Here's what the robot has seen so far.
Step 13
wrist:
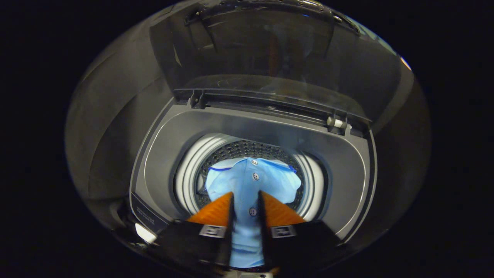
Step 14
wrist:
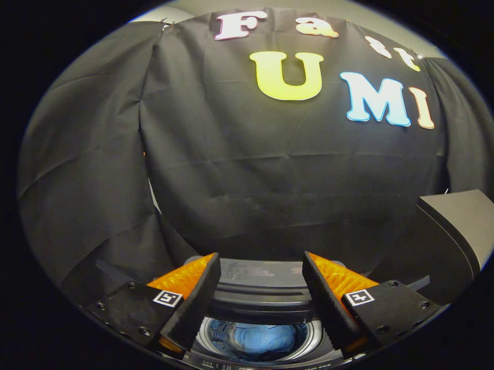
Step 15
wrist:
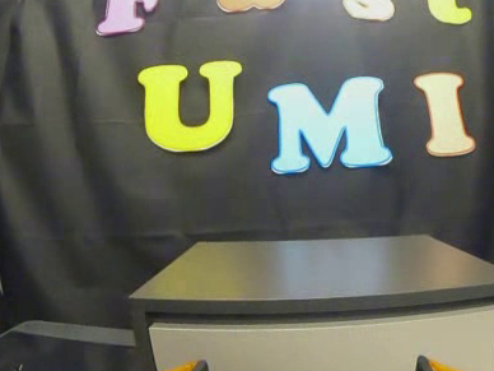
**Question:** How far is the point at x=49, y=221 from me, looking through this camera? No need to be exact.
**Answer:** 1241 mm

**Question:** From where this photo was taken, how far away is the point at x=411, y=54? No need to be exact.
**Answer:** 1252 mm

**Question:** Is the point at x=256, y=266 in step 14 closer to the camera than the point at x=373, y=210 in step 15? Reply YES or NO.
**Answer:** YES

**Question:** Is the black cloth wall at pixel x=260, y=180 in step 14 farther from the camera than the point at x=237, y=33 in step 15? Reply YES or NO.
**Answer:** NO

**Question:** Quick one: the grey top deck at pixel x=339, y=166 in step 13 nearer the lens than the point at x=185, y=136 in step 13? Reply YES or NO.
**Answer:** YES

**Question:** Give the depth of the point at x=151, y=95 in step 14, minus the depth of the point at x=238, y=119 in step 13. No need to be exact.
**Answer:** 341 mm

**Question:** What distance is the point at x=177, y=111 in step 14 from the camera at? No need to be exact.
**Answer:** 600 mm

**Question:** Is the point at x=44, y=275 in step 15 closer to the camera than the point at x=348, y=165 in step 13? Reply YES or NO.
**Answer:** NO

